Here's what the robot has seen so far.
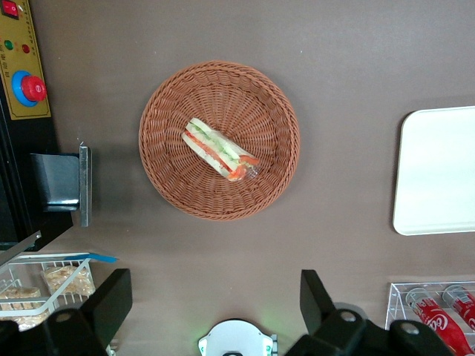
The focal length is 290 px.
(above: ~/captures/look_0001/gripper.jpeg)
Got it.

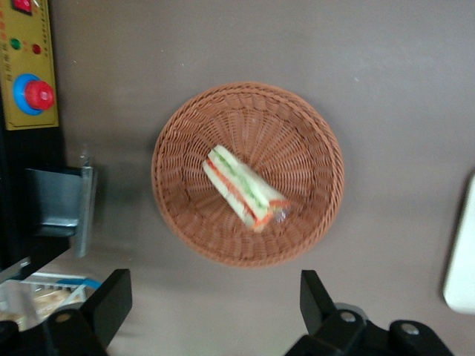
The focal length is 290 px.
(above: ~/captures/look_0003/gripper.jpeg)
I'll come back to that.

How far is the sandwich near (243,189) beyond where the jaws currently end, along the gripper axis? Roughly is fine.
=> approximately 240 mm
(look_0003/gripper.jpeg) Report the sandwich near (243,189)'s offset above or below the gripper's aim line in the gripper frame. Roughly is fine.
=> 2 mm up
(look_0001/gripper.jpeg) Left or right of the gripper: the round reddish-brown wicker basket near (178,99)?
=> left
